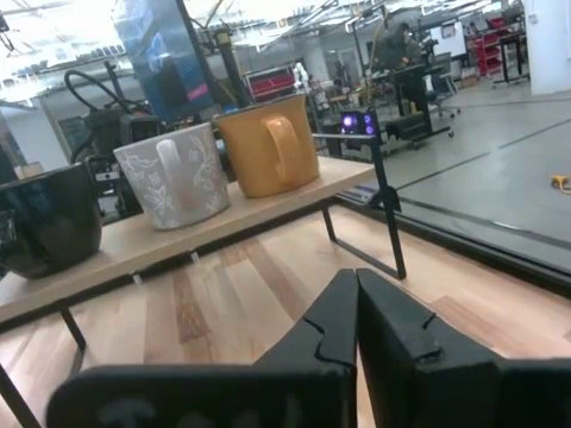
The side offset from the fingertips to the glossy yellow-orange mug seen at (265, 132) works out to 6.1 cm to the left.
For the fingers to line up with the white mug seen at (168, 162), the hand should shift 13.8 cm to the left.
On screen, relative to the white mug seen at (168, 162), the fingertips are lower.
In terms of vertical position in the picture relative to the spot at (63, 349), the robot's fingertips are further up.
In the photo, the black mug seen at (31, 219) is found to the left of the gripper.
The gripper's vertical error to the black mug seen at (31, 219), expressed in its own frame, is 6.0 cm down.
